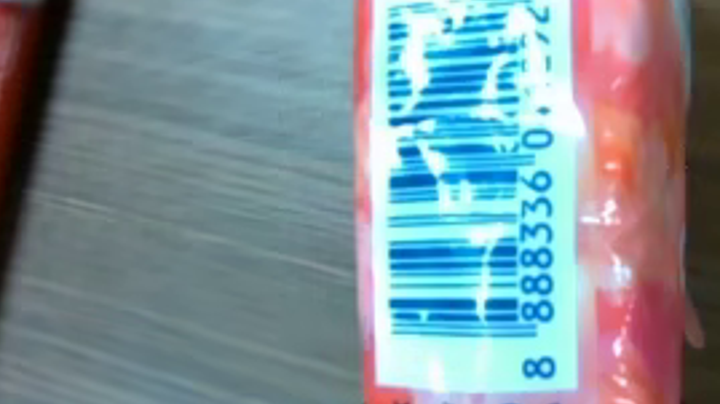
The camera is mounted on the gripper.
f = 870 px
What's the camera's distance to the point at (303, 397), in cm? 14.5 centimeters
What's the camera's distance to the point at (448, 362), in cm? 6.6 centimeters
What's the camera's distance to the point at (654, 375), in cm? 6.3 centimeters
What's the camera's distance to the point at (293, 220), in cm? 14.5 centimeters
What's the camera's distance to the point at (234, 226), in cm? 15.0 centimeters
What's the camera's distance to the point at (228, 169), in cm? 15.0 centimeters
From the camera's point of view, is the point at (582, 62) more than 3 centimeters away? yes
